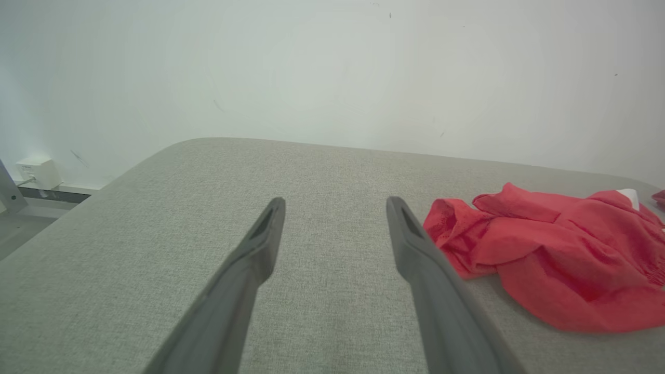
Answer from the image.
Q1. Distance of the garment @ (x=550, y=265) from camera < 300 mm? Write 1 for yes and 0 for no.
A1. 1

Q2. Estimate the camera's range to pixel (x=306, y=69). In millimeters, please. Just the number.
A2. 590

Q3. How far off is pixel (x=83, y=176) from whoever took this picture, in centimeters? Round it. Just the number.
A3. 76

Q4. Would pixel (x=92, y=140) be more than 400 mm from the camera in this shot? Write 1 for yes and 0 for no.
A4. 1

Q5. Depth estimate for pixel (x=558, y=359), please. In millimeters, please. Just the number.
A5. 187

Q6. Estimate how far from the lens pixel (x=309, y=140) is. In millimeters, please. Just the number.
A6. 673

